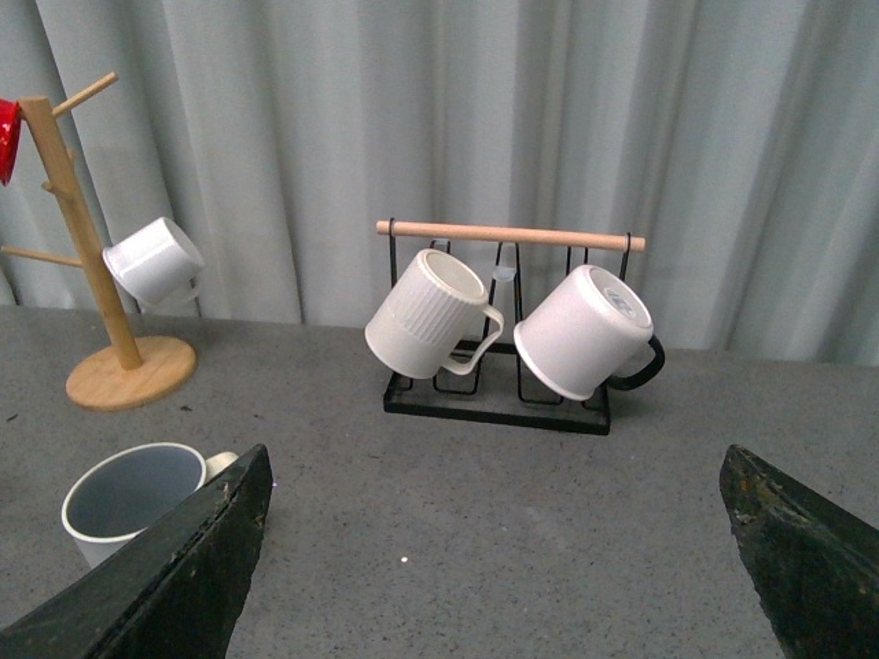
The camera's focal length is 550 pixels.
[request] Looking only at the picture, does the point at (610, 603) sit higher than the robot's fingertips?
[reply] Nope
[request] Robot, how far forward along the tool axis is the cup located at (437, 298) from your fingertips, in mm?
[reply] 346 mm
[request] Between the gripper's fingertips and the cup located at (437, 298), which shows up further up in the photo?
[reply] The cup located at (437, 298)
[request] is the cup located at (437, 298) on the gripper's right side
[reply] Nope
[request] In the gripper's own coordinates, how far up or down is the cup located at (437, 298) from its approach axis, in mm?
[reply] Down by 138 mm
